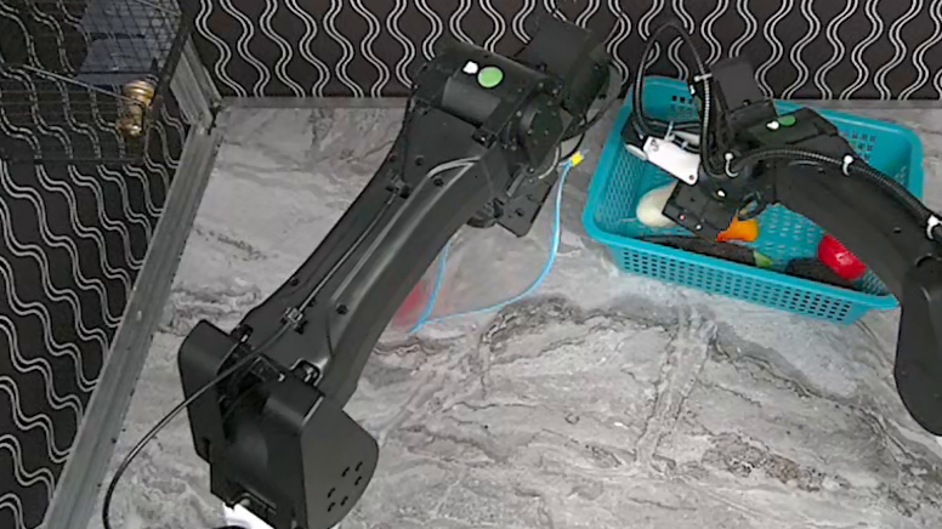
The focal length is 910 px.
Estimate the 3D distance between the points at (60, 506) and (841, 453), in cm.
80.9
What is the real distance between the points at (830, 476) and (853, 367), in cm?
12.9
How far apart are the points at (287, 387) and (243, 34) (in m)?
0.83
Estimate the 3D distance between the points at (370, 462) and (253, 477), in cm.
6.8
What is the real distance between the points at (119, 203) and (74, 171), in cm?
11.3
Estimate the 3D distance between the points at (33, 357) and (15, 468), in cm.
10.7
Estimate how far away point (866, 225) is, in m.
0.68
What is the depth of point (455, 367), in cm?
98.2
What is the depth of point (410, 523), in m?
0.88
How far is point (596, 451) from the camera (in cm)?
92.7
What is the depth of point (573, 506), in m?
0.89
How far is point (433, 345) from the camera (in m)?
1.00
